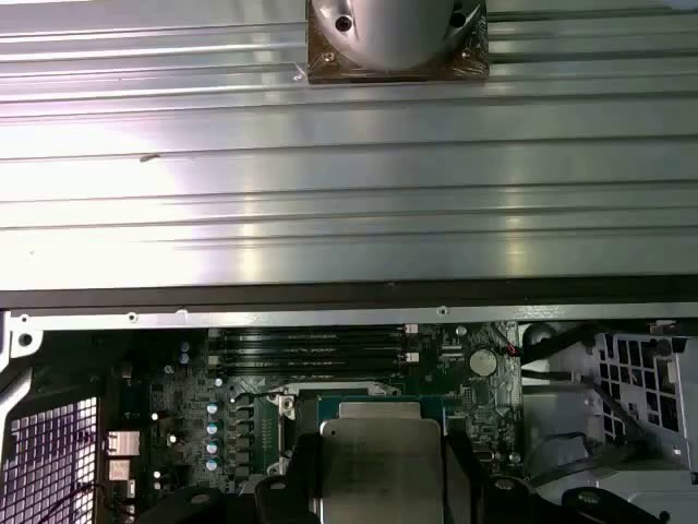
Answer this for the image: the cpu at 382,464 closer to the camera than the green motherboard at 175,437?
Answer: yes
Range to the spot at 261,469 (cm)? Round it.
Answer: 32 centimeters
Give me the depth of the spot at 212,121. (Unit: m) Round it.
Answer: 0.39 meters
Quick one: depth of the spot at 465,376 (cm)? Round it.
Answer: 33 centimeters
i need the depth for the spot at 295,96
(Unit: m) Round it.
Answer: 0.39 meters
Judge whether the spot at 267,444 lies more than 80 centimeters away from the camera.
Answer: no
